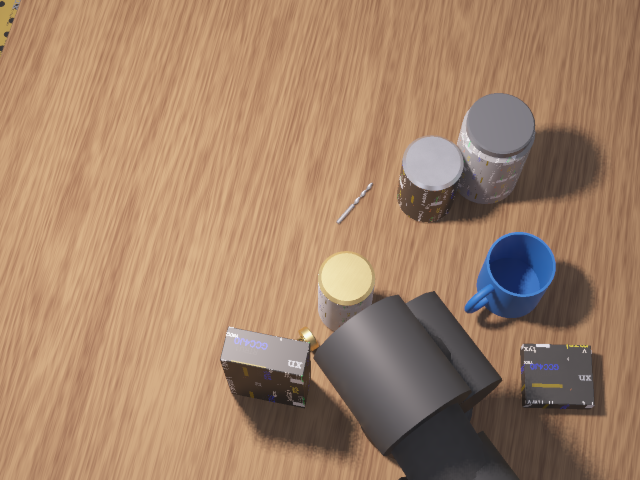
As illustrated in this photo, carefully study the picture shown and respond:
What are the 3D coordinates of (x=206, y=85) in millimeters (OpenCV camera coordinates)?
(-154, -210, 1458)

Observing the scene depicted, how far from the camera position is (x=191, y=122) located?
143.7cm

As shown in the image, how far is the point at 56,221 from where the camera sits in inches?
54.57

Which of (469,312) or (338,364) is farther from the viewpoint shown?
(469,312)

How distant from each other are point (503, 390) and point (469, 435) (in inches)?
12.29

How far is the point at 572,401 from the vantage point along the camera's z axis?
127.6 centimetres

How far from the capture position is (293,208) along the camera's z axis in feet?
4.569

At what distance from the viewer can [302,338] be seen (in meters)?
1.309

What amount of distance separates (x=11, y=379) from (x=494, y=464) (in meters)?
0.621

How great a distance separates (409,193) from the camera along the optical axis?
4.340ft

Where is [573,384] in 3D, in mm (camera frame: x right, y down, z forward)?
(303, 173, 1283)

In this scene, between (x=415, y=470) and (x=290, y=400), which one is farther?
(x=290, y=400)

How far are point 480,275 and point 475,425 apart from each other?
0.182 m

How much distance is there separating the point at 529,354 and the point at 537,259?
0.391 ft

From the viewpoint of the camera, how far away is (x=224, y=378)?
131.2 cm

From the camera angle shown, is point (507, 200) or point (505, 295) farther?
point (507, 200)

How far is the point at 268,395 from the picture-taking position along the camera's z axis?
1.271 m
